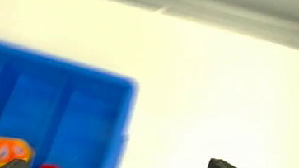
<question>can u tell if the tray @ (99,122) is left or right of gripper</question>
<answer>left</answer>
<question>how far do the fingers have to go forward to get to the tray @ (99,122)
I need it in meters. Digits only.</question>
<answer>0.211</answer>
